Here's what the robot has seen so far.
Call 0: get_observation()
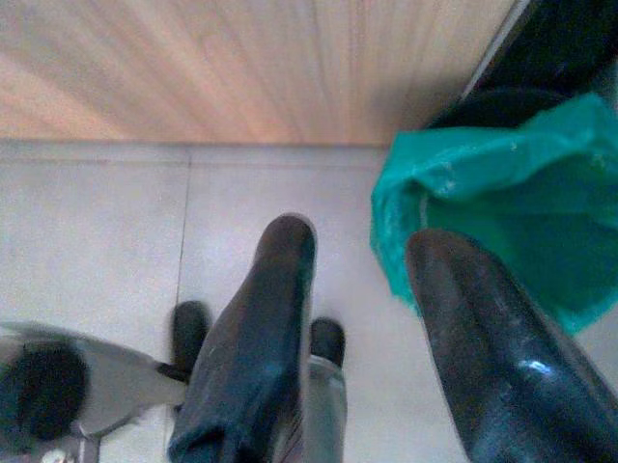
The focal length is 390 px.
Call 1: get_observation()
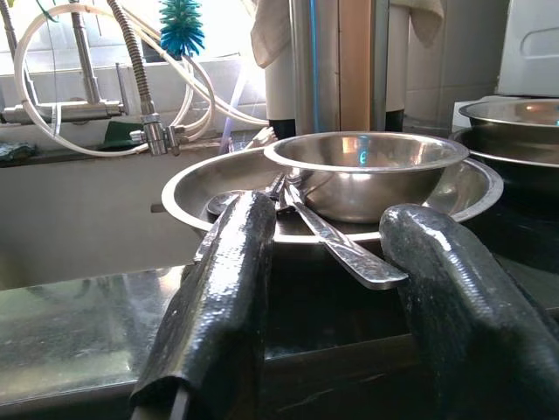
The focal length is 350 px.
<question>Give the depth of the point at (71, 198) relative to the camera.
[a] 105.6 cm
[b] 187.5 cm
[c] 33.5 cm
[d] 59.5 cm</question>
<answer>[d] 59.5 cm</answer>
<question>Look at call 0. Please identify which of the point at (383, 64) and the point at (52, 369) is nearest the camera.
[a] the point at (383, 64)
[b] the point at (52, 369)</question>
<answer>[b] the point at (52, 369)</answer>
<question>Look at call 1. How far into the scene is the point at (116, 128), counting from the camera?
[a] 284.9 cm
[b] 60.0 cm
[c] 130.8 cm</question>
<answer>[b] 60.0 cm</answer>
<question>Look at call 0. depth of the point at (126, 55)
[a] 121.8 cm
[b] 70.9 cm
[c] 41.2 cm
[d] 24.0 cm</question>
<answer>[c] 41.2 cm</answer>
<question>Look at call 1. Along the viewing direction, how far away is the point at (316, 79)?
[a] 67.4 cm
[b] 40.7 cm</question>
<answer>[b] 40.7 cm</answer>
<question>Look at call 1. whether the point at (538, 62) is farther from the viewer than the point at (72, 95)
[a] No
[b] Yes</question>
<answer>[a] No</answer>
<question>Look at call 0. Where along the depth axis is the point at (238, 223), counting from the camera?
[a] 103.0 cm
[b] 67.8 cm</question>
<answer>[b] 67.8 cm</answer>
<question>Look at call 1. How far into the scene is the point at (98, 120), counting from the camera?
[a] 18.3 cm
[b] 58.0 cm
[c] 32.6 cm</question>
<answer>[b] 58.0 cm</answer>
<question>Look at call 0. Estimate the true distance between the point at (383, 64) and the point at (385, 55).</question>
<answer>1.5 cm</answer>
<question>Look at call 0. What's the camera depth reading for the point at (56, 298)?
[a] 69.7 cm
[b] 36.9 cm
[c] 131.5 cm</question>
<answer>[a] 69.7 cm</answer>
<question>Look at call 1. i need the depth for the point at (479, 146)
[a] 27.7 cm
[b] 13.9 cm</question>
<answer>[a] 27.7 cm</answer>
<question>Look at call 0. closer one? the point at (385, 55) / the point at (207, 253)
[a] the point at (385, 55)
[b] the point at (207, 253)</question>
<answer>[a] the point at (385, 55)</answer>
